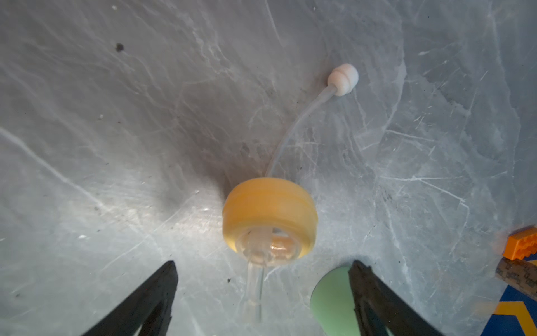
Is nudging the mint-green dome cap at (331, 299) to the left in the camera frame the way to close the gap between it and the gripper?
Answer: yes
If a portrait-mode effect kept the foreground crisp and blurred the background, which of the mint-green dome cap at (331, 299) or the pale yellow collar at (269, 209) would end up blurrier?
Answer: the mint-green dome cap
